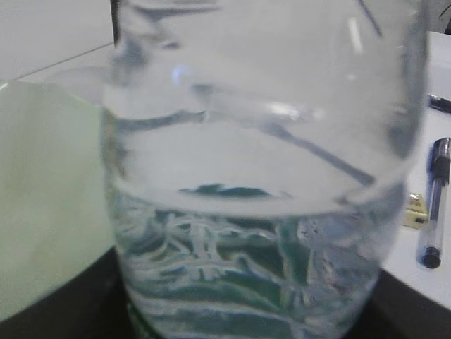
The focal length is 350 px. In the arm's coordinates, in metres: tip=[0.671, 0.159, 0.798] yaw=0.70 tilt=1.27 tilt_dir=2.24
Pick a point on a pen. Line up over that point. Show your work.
Pen: at (440, 157)
Spot straight below the gripper: (219, 326)
Offset right in the image ~ 0.171 m
Offset up in the image ~ 0.144 m
Image right, in the arm's axes = (cos(yaw), sin(yaw)) = (cos(0.70), sin(0.70)) = (0.765, 0.644)
Image up, in the arm's axes = (-sin(yaw), cos(yaw)) = (-0.644, 0.765)
Move = offset right * image right + offset up * image up = 0.171 * (0.765, 0.644) + 0.144 * (-0.644, 0.765) = (0.038, 0.220) m
Target = tip + move = (0.671, 0.159) + (0.038, 0.220) = (0.709, 0.379) m
Length of the move = sqrt(0.038**2 + 0.220**2) = 0.223 m
Lined up already (within 0.02 m)? 0.223 >= 0.02, so no
